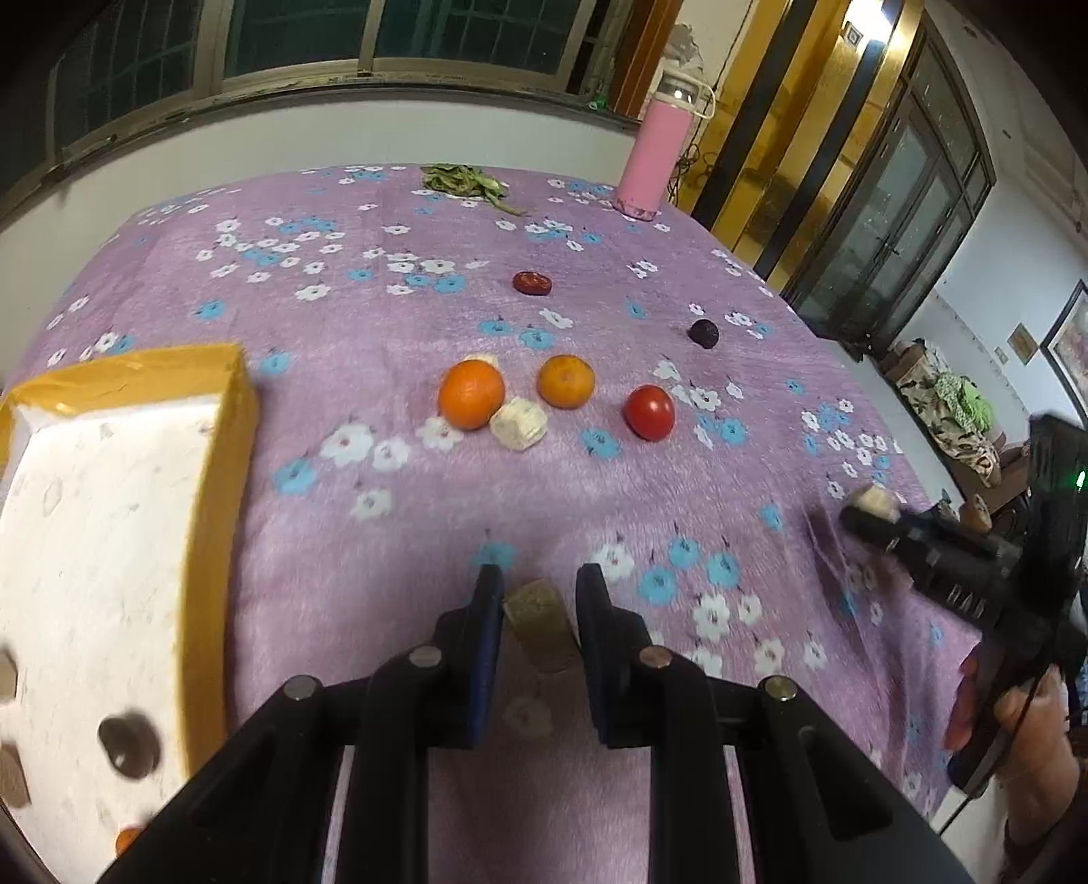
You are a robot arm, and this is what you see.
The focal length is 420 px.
Q: If the dark purple fruit at (702, 334) were moved slightly leftward in the frame, would it get farther from the pale cut chunk at (519, 422) in the image?
A: no
Q: Treating the image as a 2D array with row 0 at the bottom, is the small tan-brown rectangular block at (542, 630) in a higher-numbered row than the dark purple fruit at (702, 334)?
A: no
Q: If the pale cut chunk at (519, 422) is tapped gently on its right side as the camera sees it, so it shifts a bit, are the dark purple fruit at (702, 334) and the pale cut chunk at (519, 422) further apart or closer together afterwards?
A: further apart
Q: If the gripper traveled in a straight line from the camera to each object, which trip would be longer, the red tomato-like fruit at (650, 412) or the small tan-brown rectangular block at (542, 630)?
A: the red tomato-like fruit
